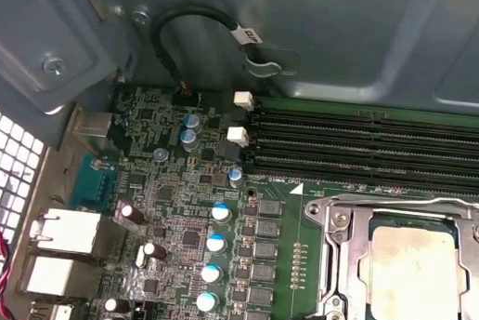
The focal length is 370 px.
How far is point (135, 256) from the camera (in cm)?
17.5
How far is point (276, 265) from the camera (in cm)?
17.4
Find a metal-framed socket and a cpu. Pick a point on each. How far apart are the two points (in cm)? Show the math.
Metal-framed socket: pixel (339, 241), depth ≈ 17.5 cm
Cpu: pixel (413, 273), depth ≈ 16.6 cm
Gap in the image plane ≈ 3.5 cm
Depth gap = 17.5 − 16.6 = 0.9 cm
Total distance = √(gap in the image plane² + depth gap²) = √(3.5² + 0.9²) = 3.6 cm
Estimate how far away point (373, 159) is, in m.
0.190
